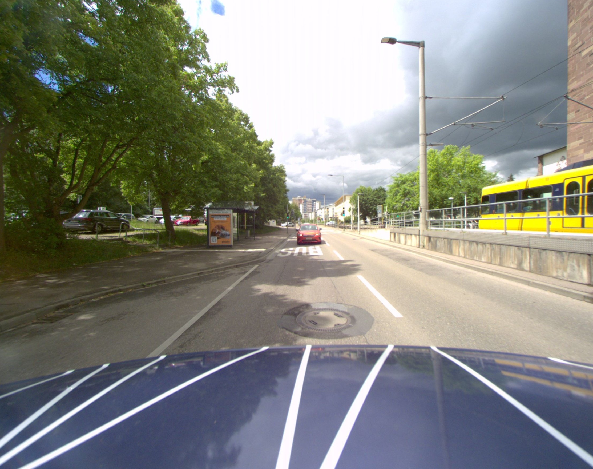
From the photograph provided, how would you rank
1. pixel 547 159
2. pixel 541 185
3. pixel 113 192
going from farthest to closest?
pixel 547 159 > pixel 113 192 > pixel 541 185

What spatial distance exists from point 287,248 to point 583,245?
13.0 metres

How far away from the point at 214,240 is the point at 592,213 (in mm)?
17030

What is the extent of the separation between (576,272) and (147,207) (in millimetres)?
51515

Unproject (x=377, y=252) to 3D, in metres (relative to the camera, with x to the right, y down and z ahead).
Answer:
(4.11, 0.91, 12.09)

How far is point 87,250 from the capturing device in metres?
10.5

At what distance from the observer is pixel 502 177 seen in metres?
28.0

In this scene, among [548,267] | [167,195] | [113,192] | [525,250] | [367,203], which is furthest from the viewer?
[367,203]

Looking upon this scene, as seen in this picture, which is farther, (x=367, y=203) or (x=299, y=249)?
(x=367, y=203)

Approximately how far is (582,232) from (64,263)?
19.3 meters

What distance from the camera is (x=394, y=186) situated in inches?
1701

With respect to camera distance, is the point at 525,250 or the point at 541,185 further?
the point at 541,185

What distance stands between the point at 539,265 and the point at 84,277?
12163mm

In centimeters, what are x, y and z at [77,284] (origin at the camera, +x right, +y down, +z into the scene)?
(-588, 132, 696)

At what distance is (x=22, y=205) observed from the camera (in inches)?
330

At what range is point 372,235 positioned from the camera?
1941cm

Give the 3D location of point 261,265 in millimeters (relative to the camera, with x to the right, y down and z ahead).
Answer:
(-1364, 1249, 10010)

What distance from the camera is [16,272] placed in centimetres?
759

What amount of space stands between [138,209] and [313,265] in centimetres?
4220

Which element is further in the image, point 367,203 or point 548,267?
point 367,203

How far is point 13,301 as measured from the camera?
18.5ft

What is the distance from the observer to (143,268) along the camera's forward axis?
901 centimetres

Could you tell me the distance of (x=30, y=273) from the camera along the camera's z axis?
301 inches
